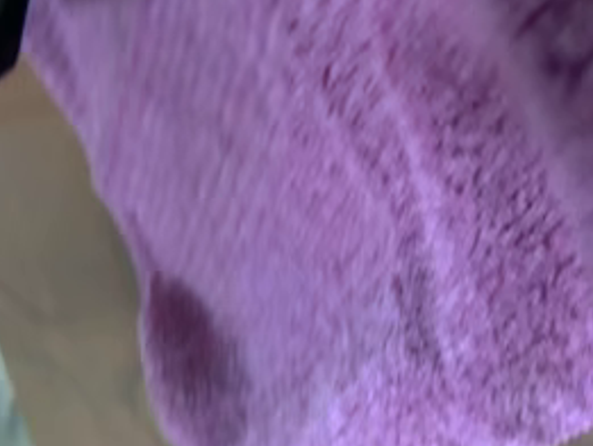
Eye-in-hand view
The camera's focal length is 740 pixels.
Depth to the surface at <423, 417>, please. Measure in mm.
About 144 mm from the camera.

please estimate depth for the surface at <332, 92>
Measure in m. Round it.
It's 0.15 m away.

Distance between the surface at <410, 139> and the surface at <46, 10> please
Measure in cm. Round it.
It comes to 22 cm.

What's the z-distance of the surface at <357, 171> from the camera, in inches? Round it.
Depth: 6 in.

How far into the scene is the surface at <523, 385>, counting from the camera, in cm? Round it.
I'd say 12 cm.

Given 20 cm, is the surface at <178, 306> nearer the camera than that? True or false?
False

